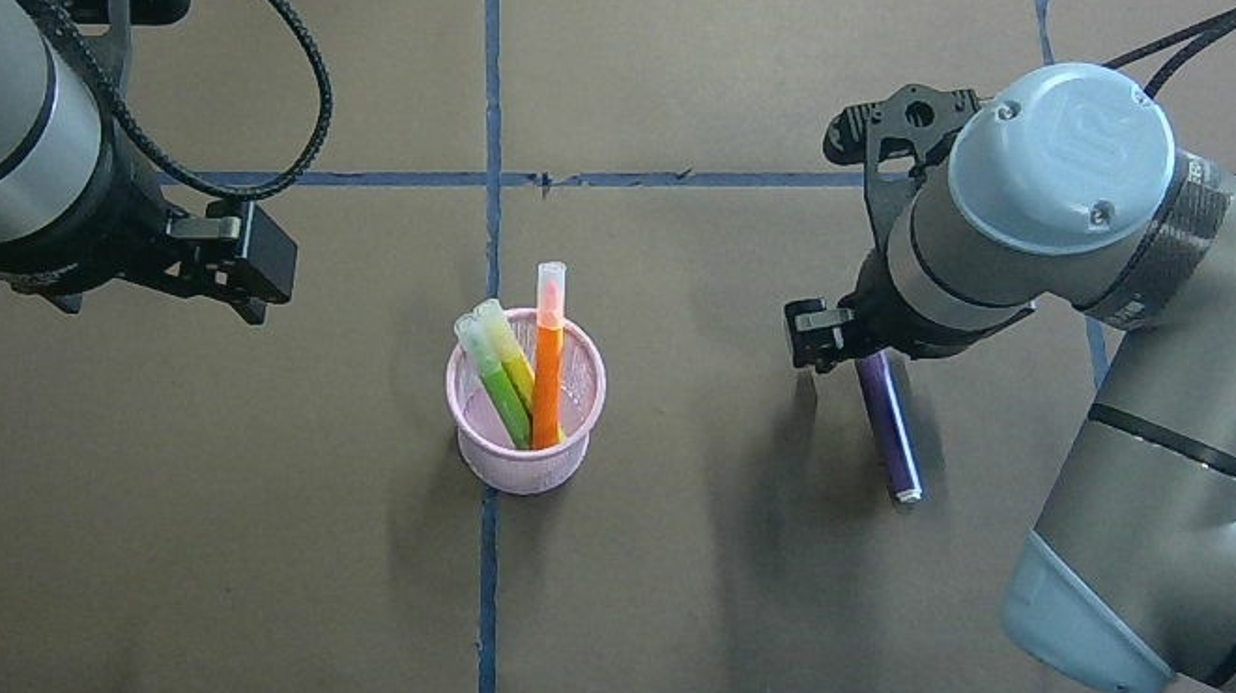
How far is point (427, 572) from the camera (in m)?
0.801
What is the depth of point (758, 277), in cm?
87.2
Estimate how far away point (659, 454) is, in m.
0.827
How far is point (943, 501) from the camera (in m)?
0.821
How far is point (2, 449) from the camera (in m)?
0.827
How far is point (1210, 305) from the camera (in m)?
0.532
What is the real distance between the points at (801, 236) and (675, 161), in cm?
10.0
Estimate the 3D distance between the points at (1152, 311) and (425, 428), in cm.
43.7
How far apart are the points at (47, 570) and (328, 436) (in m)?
0.187
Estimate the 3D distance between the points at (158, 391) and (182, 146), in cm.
17.6
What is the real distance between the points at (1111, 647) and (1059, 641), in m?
0.020
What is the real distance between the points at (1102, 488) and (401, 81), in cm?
55.9
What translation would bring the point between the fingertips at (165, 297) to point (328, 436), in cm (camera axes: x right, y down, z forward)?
4.9, 8.2, 19.8
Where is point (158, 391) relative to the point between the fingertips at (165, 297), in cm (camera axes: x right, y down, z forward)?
-6.2, 5.4, 20.9
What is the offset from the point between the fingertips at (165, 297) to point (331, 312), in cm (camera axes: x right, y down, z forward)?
4.8, 0.3, 22.5
